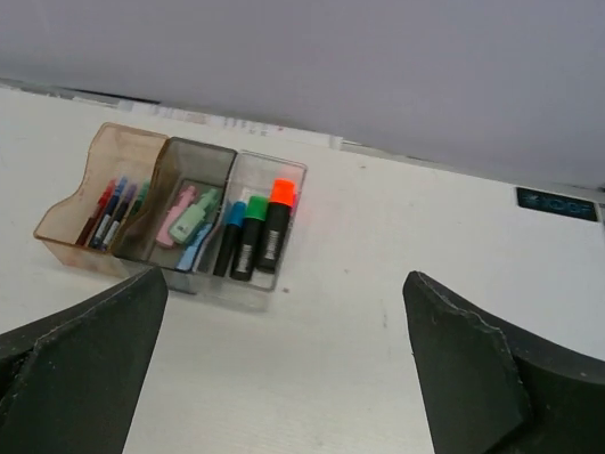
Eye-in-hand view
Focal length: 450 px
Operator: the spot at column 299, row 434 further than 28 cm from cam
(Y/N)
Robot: Y
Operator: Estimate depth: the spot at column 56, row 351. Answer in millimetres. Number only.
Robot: 85
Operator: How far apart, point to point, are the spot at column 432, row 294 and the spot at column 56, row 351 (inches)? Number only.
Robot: 3.6
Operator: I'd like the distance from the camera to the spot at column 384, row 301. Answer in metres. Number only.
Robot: 0.493
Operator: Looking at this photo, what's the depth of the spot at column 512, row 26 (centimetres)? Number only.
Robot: 46.4
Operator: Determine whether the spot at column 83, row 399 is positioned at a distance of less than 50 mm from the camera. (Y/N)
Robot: N
